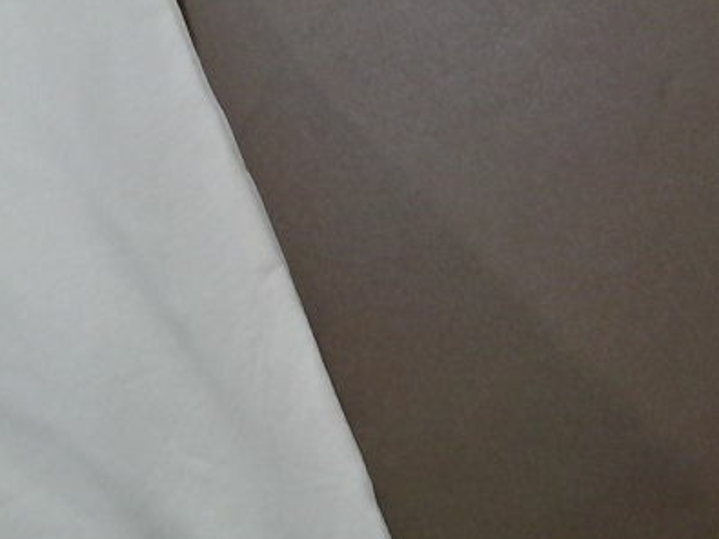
Along the camera's viewing axis, pixel x=217, y=139 is twenty-seven centimetres out.
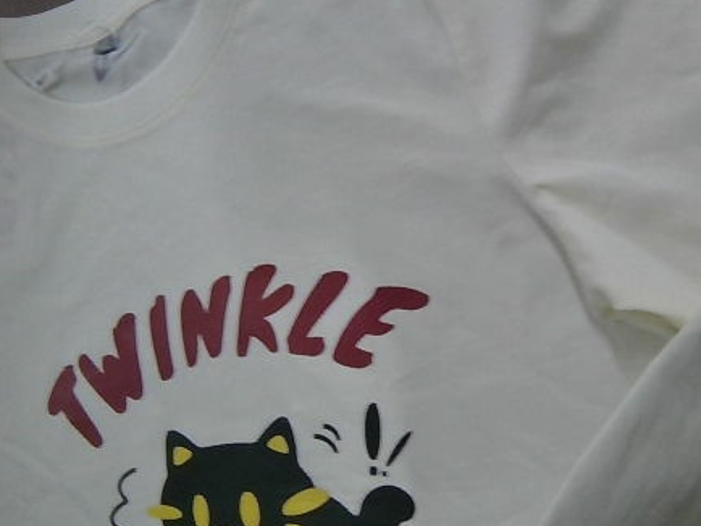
Along the camera's viewing axis, pixel x=186, y=149 is forty-two centimetres out.
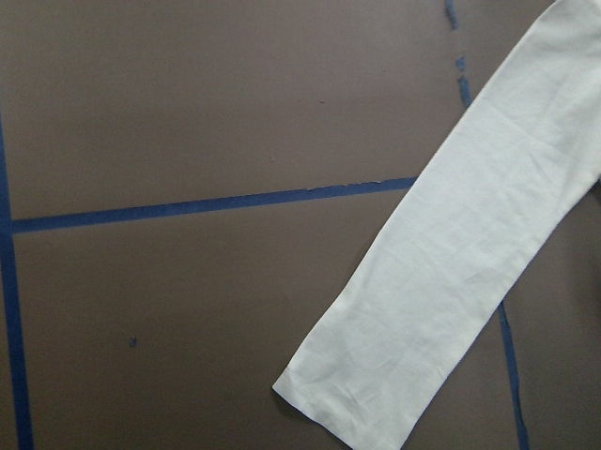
Along the camera's viewing axis, pixel x=281, y=380 is thirty-five centimetres out.
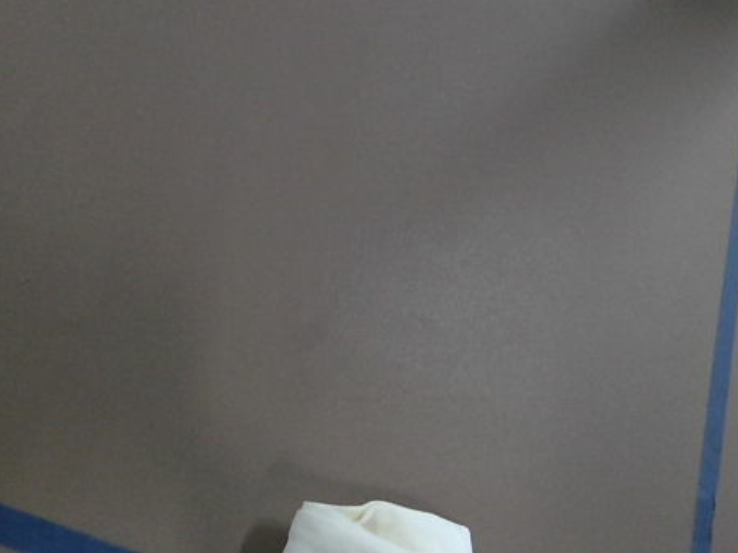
Along the camera's viewing axis, pixel x=135, y=119 is twenty-five centimetres out.
